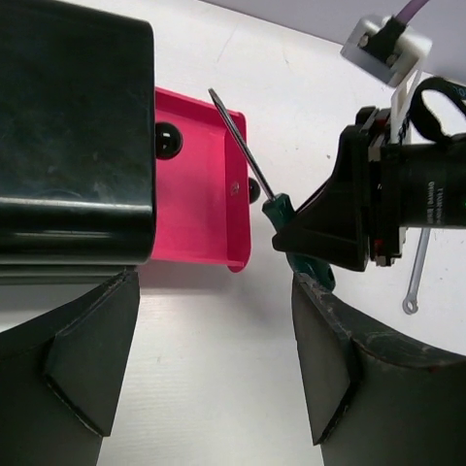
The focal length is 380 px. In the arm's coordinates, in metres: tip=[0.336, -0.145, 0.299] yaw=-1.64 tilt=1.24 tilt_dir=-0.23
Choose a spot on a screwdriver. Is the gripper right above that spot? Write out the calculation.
Screwdriver: at (279, 209)
Going straight down, the gripper lands at: (110, 329)
Offset right in the image ≈ 0.099 m
Offset up in the image ≈ 0.087 m
Image right, in the arm's axes = (cos(yaw), sin(yaw)) = (cos(-1.64), sin(-1.64)) = (-0.069, -0.998)
Image up, in the arm's axes = (-sin(yaw), cos(yaw)) = (0.998, -0.069)
Move = offset right * image right + offset up * image up = 0.099 * (-0.069, -0.998) + 0.087 * (0.998, -0.069) = (0.080, -0.105) m
Target = tip + move = (0.336, -0.145) + (0.080, -0.105) = (0.416, -0.250) m
Distance to move = sqrt(0.080^2 + (-0.105)^2) = 0.132 m
Lined up (within 0.02 m)? 0.132 >= 0.02, so no
